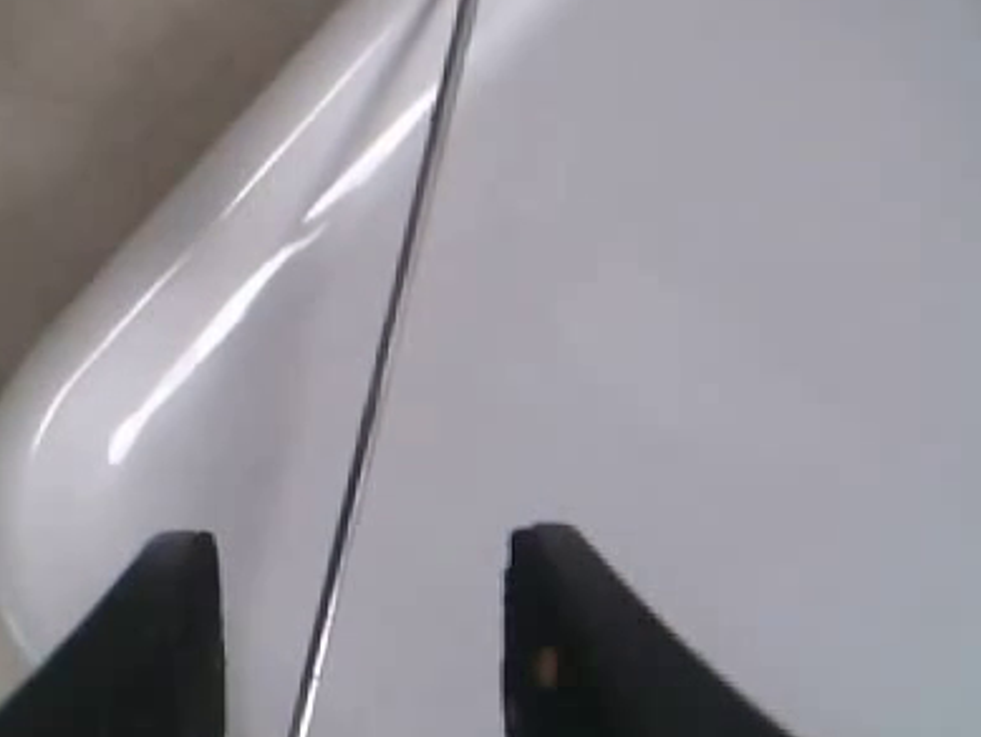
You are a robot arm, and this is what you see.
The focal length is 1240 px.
Measured at the fingertips, my distance to the tray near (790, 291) is 7 cm.
